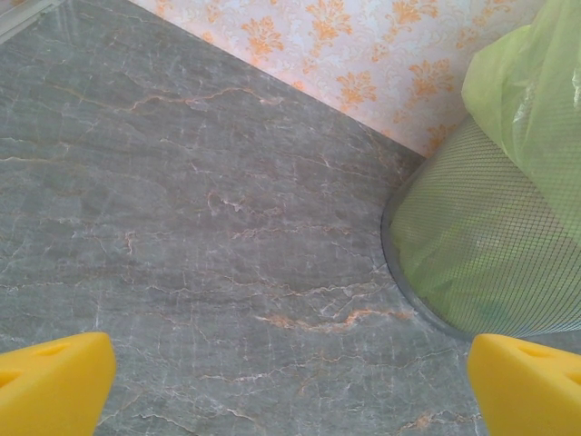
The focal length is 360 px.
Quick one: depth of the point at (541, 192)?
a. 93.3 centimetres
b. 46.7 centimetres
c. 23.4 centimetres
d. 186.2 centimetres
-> c.
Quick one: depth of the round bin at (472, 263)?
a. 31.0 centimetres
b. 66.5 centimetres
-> a.
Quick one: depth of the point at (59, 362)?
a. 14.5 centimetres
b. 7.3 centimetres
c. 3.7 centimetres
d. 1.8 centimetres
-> b.
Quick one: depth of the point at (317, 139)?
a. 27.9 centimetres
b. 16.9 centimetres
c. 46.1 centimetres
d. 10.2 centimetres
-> c.
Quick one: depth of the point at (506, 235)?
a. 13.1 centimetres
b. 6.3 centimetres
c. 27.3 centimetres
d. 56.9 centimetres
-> c.
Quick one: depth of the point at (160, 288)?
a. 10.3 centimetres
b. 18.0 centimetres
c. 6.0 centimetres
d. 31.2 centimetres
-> d.
